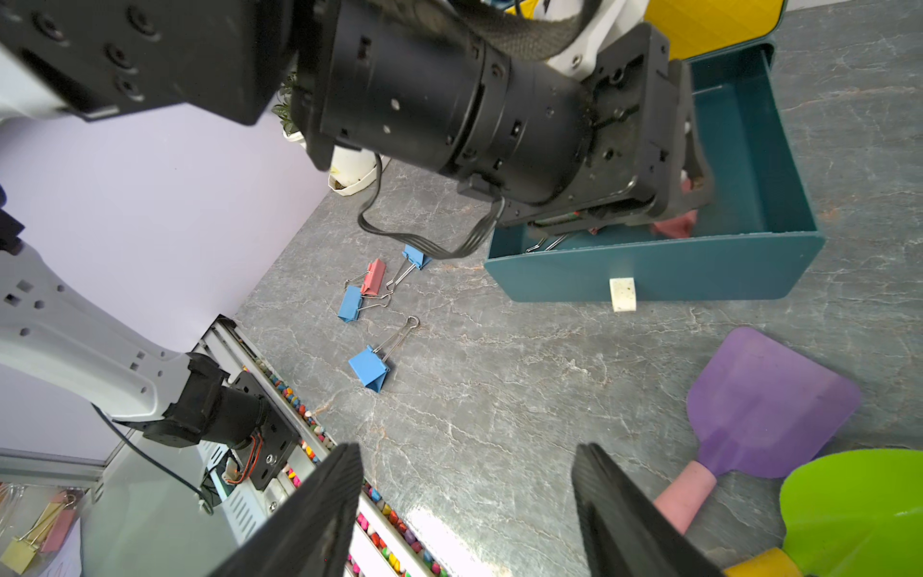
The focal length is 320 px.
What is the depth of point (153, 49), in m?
0.082
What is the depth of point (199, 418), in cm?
36.2
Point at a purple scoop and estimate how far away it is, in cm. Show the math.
Position in the image: (767, 405)
Opposite edges: (719, 474), (802, 356)
Apparent size = √((802 - 719)² + (474 - 356)²) = 144 px
True size ≈ 9.7 cm
Distance from the camera = focal length · true size / apparent size = 320 · 9.7 / 144 = 21.6 cm
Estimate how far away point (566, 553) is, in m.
0.244
